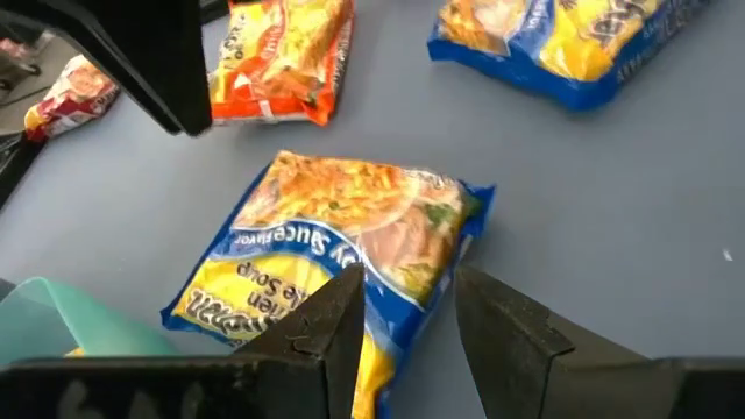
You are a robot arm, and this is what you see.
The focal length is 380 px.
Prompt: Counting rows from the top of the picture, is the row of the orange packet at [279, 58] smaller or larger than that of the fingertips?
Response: smaller

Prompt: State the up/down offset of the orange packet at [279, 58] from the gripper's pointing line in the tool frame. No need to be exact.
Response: 67 mm up

